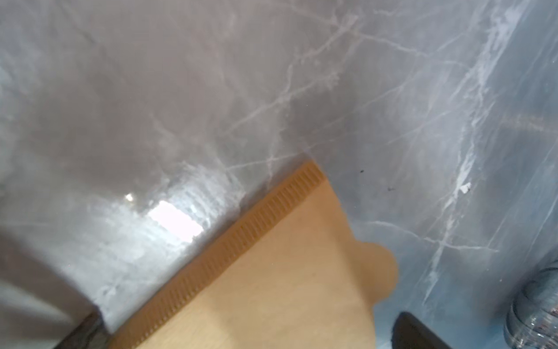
Q1. Need depth of the spot at pixel column 59, row 65 from the camera.
A1. 5.6 cm.

Q2. Estimate depth: the spot at pixel column 278, row 90.
A2. The spot at pixel column 278, row 90 sits about 8.2 cm away.

Q3. the spot at pixel column 417, row 333 vs the spot at pixel column 500, row 244, which is further away
A3. I'd go with the spot at pixel column 500, row 244.

